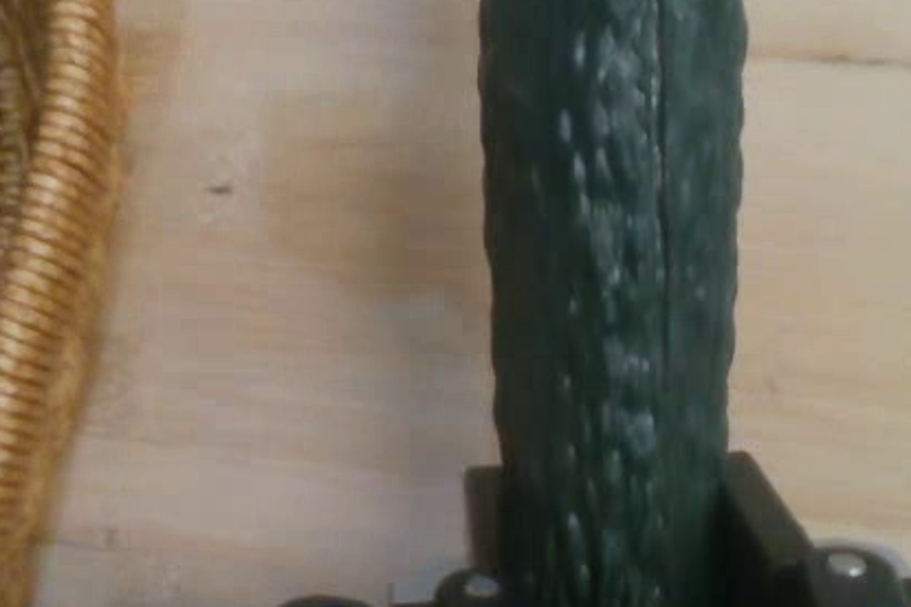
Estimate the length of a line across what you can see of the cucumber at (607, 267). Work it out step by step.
Actual span: about 3.0 cm
Edge pixels: (492, 267), (734, 268)
Span in pixels = sqrt((734 - 492)^2 + (268 - 267)^2) = 242 px
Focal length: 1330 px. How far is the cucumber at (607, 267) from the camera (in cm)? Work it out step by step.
Depth = focal length * actual span / span in pixels = 1330 * 3.0 / 242 = 16.5 cm
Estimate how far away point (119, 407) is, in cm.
28.6
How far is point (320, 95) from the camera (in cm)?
29.1
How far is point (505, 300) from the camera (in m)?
0.167
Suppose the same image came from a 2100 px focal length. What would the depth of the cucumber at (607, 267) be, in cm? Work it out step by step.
Depth = focal length * actual span / span in pixels = 2100 * 3.0 / 242 = 26.0 cm
